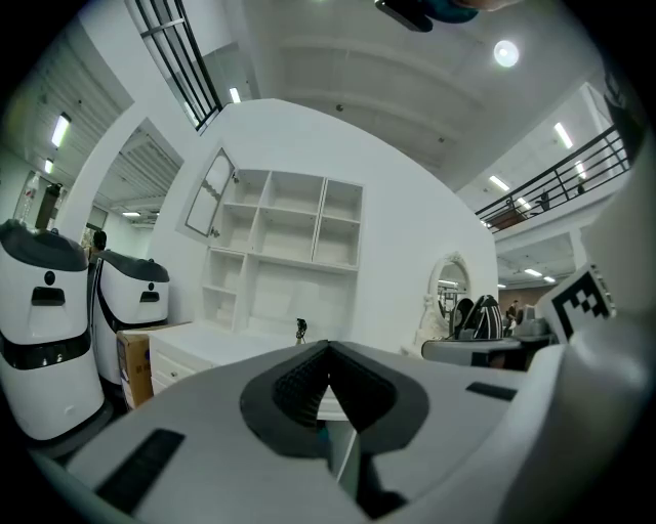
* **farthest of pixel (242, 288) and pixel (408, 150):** Pixel (408, 150).
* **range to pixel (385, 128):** 3.43m.
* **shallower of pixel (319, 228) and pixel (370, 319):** Pixel (319, 228).
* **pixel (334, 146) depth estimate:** 1.41m.
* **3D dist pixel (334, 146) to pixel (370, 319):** 1.72m.
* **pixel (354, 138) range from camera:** 1.47m.
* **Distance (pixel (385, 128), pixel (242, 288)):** 5.23m.
